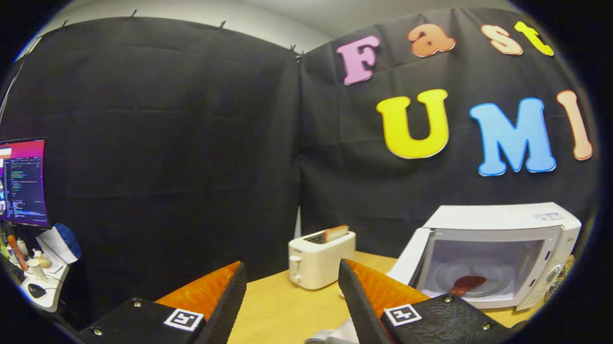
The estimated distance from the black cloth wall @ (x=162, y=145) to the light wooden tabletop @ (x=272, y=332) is 73.0 cm.
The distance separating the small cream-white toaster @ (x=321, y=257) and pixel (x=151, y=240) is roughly 58.7 cm.
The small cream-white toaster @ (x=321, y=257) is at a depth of 47.4 cm.
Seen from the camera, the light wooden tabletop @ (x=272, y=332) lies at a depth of 29.9 cm.
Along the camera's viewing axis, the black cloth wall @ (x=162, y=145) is 62.0 cm out.
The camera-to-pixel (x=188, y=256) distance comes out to 63.9 cm.
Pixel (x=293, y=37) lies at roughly 172.8 cm from the camera.
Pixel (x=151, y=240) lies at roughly 56.1 cm from the camera.
